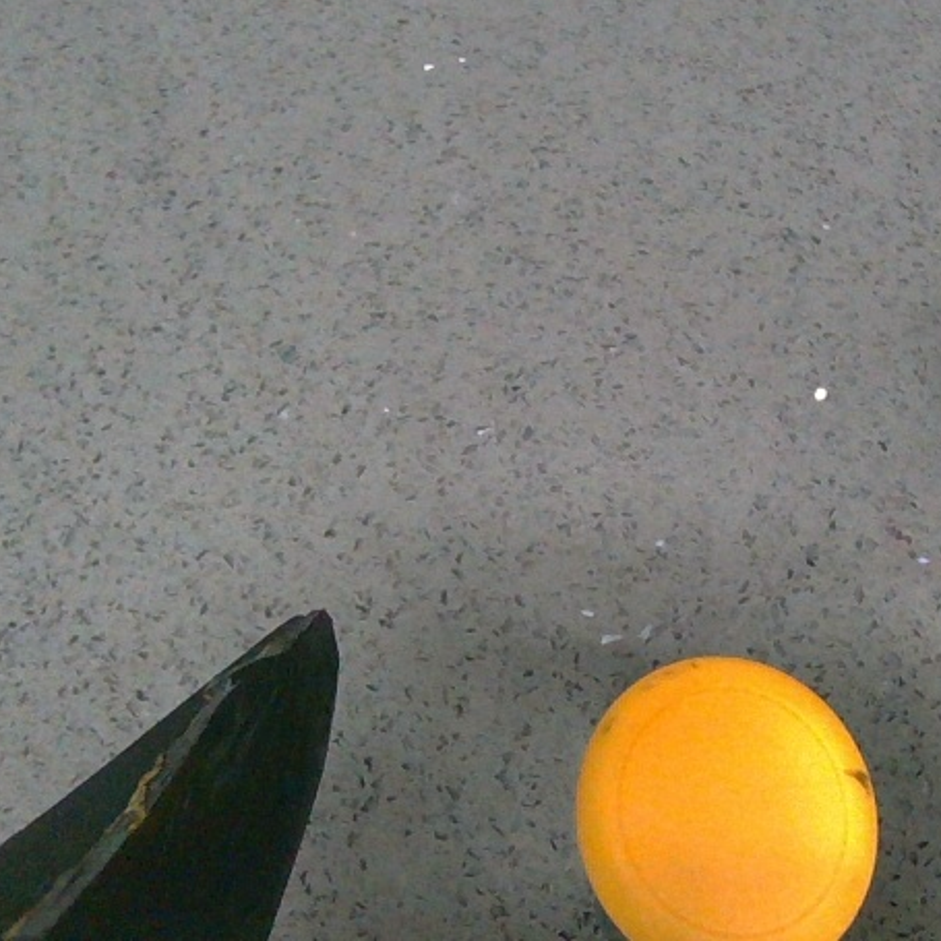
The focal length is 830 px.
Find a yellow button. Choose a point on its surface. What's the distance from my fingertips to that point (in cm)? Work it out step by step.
Where the fingertips would meet: pixel (659, 630), depth: about 10.2 cm
Yellow button: pixel (731, 797), depth: about 9.7 cm
Ahead = object depth - fingertip depth = 9.7 - 10.2 = -0.5 cm
Right of the fingertips: about 0.8 cm
Down from the fingertips: about 1.9 cm
Distance = sqrt(ahead^2 + right^2 + down^2) = sqrt((-0.5)^2 + 0.8^2 + 1.9^2) = 2.1 cm
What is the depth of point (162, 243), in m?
0.238
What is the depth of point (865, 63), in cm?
28.9
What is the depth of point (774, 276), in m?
0.239
